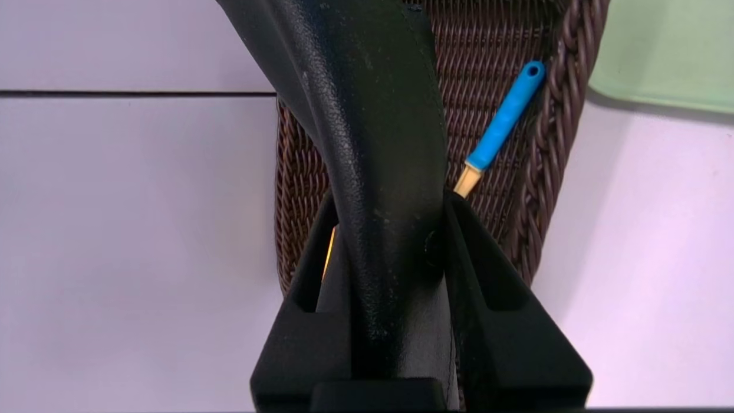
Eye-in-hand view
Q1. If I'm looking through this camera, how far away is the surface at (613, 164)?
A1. 24.1 cm

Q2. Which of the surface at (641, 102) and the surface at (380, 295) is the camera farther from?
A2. the surface at (641, 102)

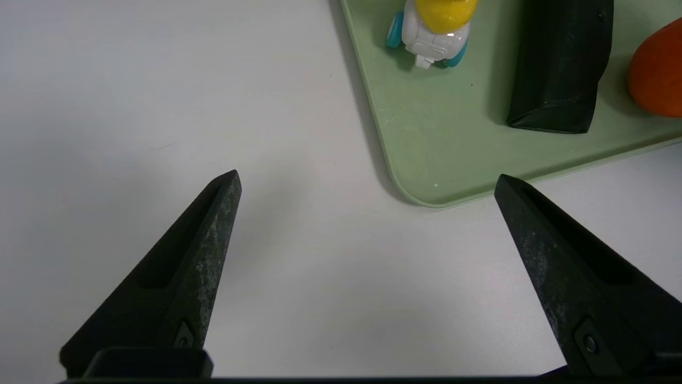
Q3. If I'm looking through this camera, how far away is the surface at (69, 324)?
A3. 21.7 cm

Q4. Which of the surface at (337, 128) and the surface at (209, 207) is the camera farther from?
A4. the surface at (337, 128)

